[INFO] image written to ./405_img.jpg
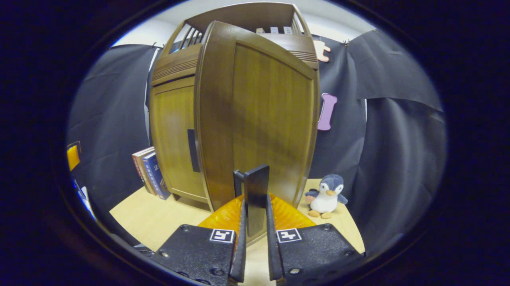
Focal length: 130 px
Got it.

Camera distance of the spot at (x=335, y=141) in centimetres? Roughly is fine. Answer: 27 cm.
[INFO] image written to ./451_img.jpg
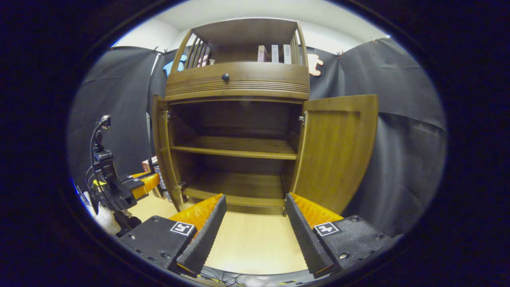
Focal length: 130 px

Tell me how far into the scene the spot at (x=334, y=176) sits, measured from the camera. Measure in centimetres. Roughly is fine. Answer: 19 cm.
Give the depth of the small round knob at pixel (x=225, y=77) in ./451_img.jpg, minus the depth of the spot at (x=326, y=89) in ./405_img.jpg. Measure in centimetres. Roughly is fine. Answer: 7 cm.
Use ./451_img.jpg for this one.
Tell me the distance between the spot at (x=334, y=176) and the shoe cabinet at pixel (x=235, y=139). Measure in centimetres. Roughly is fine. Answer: 45 cm.
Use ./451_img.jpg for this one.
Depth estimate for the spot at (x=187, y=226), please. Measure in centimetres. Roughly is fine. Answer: 6 cm.
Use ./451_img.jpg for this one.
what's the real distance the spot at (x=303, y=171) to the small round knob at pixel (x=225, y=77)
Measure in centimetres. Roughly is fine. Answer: 38 cm.
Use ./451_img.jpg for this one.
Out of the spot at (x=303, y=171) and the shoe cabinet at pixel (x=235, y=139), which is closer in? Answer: The spot at (x=303, y=171).
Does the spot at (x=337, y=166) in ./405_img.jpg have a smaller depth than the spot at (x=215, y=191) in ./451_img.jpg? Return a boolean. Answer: True
